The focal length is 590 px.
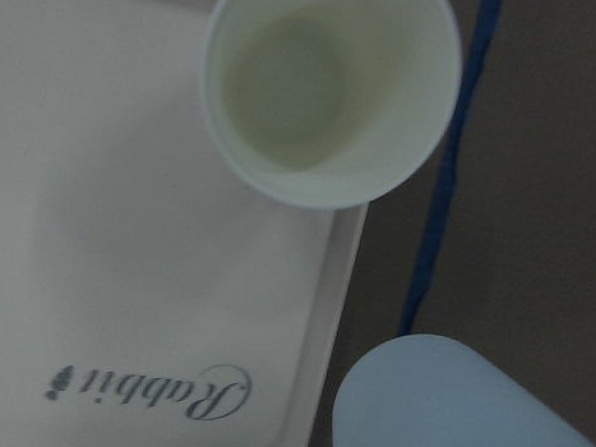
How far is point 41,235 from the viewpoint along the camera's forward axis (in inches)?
9.55

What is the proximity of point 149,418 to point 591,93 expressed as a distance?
0.243m

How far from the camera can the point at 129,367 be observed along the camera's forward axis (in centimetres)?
25.8

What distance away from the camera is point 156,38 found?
233 millimetres

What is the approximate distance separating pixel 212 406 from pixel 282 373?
34mm

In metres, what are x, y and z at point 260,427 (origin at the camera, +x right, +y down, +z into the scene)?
(-0.017, 0.092, 0.270)

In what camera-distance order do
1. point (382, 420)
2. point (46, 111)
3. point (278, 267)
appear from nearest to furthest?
point (382, 420) < point (46, 111) < point (278, 267)

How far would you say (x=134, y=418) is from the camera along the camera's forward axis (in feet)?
0.859

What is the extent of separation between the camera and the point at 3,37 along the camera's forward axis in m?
0.227

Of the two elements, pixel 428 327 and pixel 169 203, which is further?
pixel 428 327

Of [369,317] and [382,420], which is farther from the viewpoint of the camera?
[369,317]

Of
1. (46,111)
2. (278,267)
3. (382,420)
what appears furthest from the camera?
(278,267)

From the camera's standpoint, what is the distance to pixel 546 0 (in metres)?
0.254

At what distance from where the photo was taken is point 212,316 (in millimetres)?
258

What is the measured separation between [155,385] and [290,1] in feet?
0.557

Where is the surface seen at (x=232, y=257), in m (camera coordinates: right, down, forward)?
(-0.028, 0.014, 0.254)

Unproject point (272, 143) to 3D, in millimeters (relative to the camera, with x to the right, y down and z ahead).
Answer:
(-11, -33, 246)

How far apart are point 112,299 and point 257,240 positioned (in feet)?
0.214

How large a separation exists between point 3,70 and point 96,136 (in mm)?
42

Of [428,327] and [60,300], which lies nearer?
[60,300]

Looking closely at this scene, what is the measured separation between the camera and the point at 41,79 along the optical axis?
0.231 metres

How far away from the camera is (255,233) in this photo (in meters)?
0.254

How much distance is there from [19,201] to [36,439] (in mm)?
104
